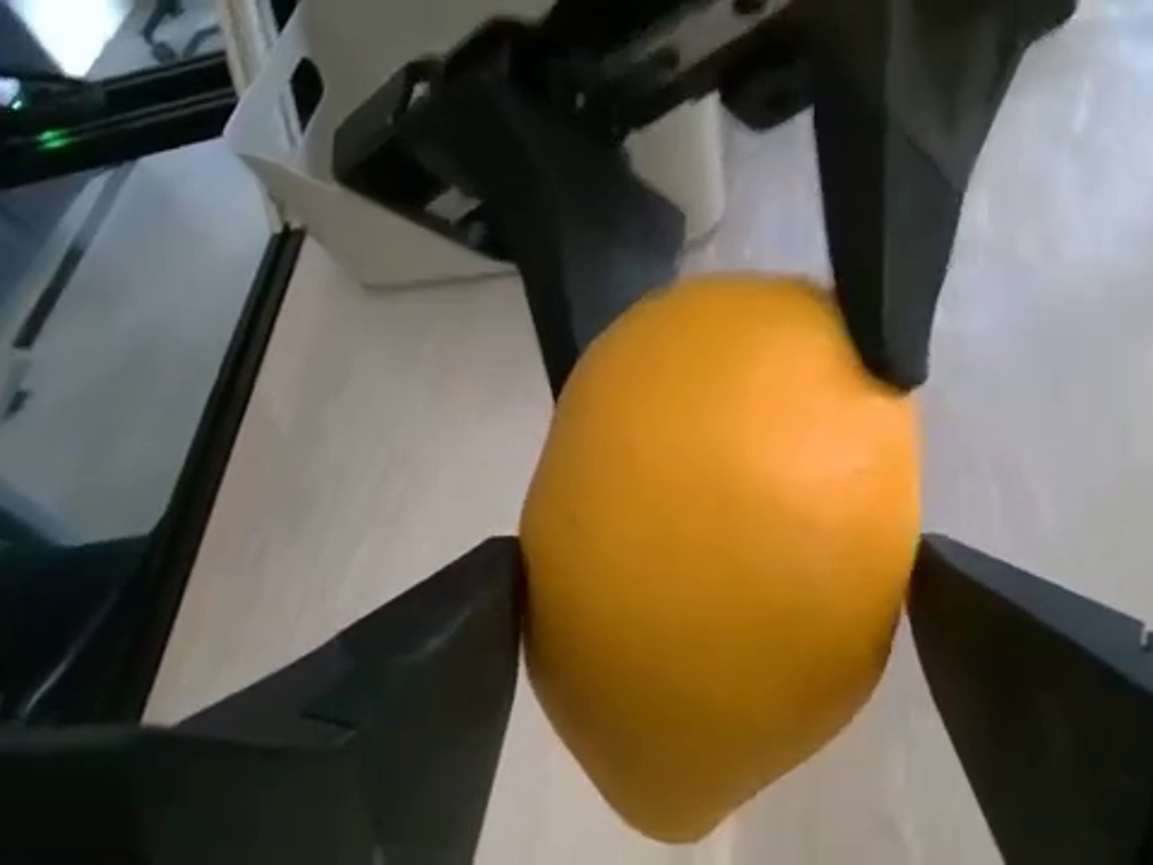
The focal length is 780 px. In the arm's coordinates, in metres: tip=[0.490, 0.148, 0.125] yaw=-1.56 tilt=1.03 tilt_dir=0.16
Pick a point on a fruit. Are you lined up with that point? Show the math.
Fruit: at (719, 529)
Going straight down, the gripper lands at: (732, 564)
Error right in the image ~ 0.002 m
Error up in the image ~ -0.006 m (measured in the arm's xy plane; from this camera angle, the point appears above the landing spot)
Image right, in the arm's axes = (cos(yaw), sin(yaw)) = (cos(-1.56), sin(-1.56)) = (0.011, -1.000)
Image up, in the arm's axes = (-sin(yaw), cos(yaw)) = (1.000, 0.011)
Move = error right * image right + error up * image up = 0.002 * (0.011, -1.000) + (-0.006) * (1.000, 0.011) = (-0.006, -0.002) m
New position = tip + move = (0.490, 0.148) + (-0.006, -0.002) = (0.484, 0.146) m
Length of the move = sqrt((-0.006)**2 + (-0.002)**2) = 0.006 m
Lined up (within 0.02 m)? 0.006 < 0.02, so yes
